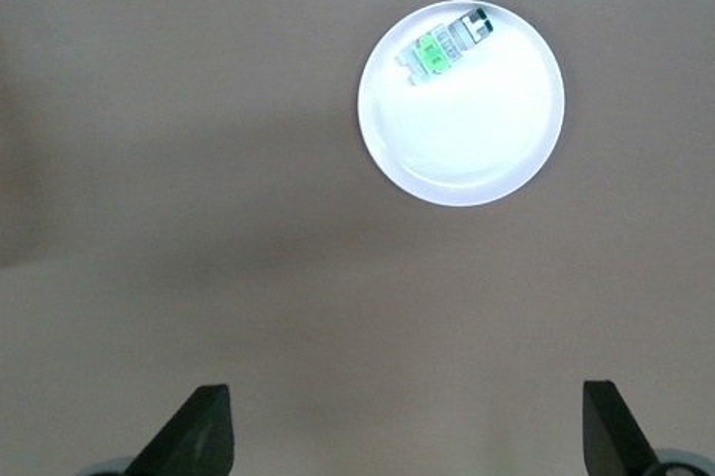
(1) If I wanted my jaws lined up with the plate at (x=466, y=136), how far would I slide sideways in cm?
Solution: With respect to the gripper tips, the lateral displacement of the plate is 3.2 centimeters right.
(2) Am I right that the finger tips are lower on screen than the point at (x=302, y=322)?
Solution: Yes.
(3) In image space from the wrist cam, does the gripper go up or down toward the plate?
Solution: To point straight at the plate, the robot's hand shifts in its camera picture up.
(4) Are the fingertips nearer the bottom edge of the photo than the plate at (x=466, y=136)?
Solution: Yes.
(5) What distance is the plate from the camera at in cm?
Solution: Measured from the camera, the plate is 55.5 centimeters away.
